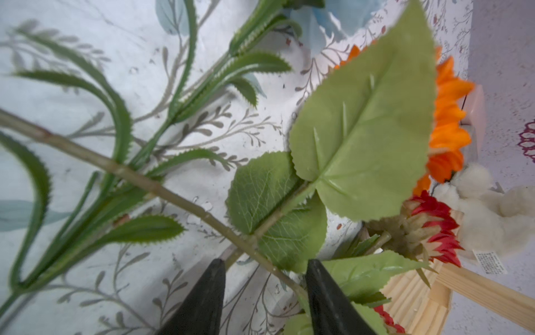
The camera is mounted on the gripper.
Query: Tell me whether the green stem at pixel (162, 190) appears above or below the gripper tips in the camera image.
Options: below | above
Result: above
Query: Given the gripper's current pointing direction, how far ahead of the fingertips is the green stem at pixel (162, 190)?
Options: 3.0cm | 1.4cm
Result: 1.4cm
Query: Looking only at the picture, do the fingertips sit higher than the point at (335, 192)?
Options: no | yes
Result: no
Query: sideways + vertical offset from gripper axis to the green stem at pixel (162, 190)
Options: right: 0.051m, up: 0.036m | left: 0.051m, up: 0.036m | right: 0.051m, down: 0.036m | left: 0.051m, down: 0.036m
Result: left: 0.051m, up: 0.036m
